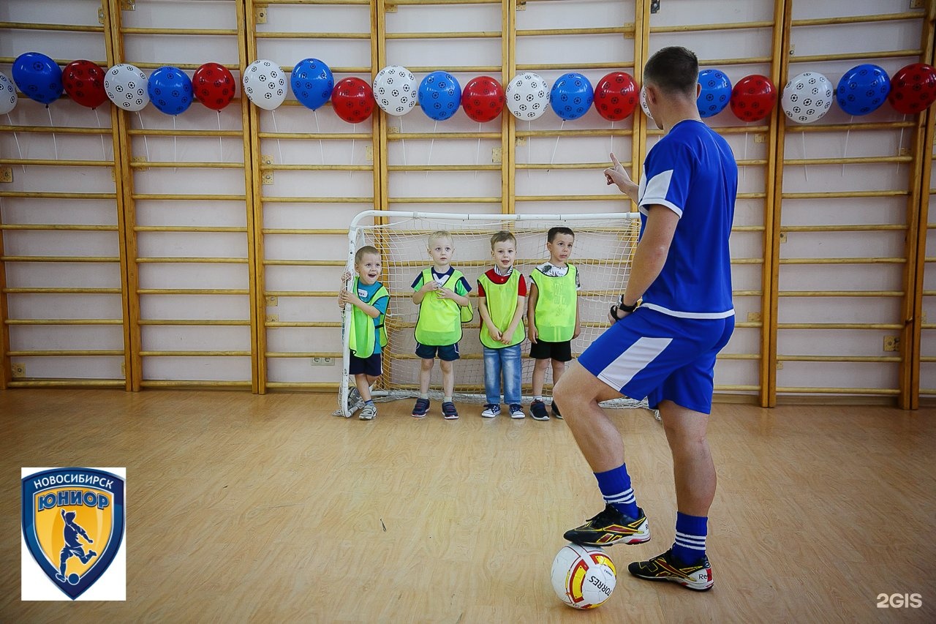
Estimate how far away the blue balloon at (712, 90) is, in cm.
410.2
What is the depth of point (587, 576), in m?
1.873
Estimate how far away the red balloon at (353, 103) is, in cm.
432.0
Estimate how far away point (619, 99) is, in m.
4.219
